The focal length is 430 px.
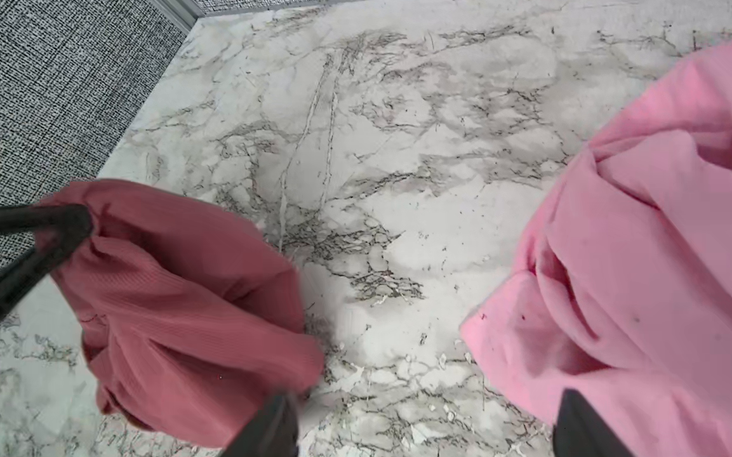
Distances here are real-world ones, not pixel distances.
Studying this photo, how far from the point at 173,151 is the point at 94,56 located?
244 millimetres

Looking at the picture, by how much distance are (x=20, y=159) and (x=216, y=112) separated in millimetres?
291

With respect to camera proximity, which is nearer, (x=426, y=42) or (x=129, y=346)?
(x=129, y=346)

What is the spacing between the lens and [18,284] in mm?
233

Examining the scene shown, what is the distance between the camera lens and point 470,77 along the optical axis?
1.269 ft

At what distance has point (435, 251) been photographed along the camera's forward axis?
1.119 feet

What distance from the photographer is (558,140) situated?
318 mm

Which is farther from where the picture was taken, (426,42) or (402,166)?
(426,42)

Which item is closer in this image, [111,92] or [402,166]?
[402,166]

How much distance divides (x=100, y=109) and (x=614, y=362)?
2.543ft

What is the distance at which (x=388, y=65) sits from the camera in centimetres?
45.0

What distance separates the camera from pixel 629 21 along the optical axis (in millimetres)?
320

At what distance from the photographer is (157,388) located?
0.30 meters

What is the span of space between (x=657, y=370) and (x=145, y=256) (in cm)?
27.2

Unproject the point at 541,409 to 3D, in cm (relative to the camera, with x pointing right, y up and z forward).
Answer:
(9.3, -8.8, 22.6)

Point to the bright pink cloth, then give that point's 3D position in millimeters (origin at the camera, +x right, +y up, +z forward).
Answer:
[726, 268], at (146, -16, 156)

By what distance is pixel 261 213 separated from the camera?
0.46 meters

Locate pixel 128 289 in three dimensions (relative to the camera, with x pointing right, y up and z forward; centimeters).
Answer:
(-12.8, -2.9, 26.4)
